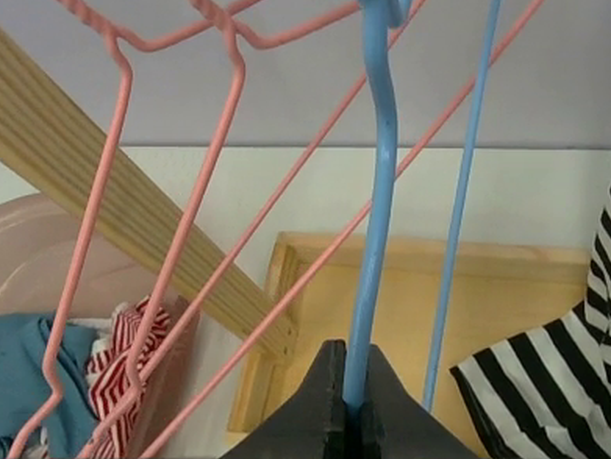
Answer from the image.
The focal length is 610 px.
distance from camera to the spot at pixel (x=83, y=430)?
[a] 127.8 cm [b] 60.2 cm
[b] 60.2 cm
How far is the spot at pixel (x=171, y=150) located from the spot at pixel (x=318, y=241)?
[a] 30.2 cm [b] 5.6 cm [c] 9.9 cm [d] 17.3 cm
[a] 30.2 cm
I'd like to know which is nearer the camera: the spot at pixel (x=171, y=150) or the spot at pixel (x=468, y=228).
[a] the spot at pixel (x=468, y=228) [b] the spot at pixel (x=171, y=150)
[a] the spot at pixel (x=468, y=228)
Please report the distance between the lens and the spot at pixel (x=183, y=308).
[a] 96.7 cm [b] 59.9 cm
[b] 59.9 cm
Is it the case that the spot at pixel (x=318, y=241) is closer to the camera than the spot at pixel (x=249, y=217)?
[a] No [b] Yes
[b] Yes
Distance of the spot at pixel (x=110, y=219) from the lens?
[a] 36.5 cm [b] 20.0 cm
[a] 36.5 cm
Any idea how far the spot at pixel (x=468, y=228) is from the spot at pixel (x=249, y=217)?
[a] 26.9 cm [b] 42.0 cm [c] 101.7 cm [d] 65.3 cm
[a] 26.9 cm
